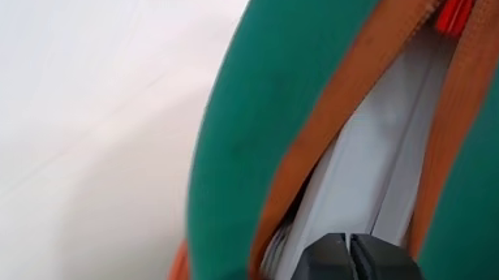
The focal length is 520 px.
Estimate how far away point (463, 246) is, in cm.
10.2
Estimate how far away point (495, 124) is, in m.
0.092
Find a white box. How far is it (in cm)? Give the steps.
Location: (373, 163)
Edge pixels: (327, 150), (413, 202)
Span in pixels = sqrt((413 - 327)^2 + (202 - 150)^2) = 100 px
Physical span ≈ 2.1 cm
Distance from the camera = focal length * physical span / span in pixels = 520 * 2.1 / 100 = 10.9 cm
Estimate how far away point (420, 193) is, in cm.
10.4
